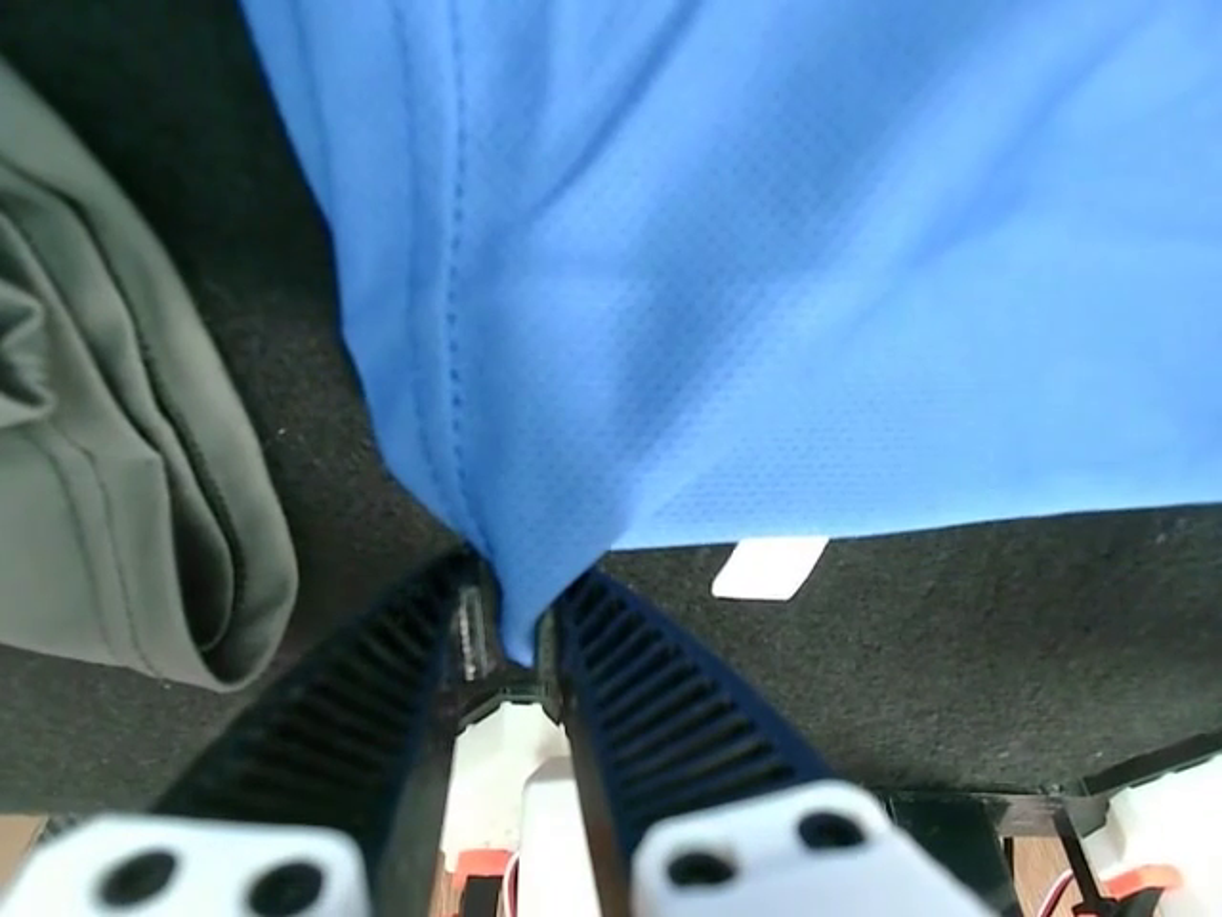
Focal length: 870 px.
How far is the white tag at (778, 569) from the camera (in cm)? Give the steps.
Physical size ≈ 1.9 cm
Endpoints: (720, 569), (812, 569)
Apparent size = 812 − 720 = 92 px
Depth = focal length × physical size ÷ apparent size = 870 × 1.9 ÷ 92 = 18.0 cm
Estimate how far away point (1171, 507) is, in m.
0.173
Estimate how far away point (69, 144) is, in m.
0.120
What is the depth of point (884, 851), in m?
0.075
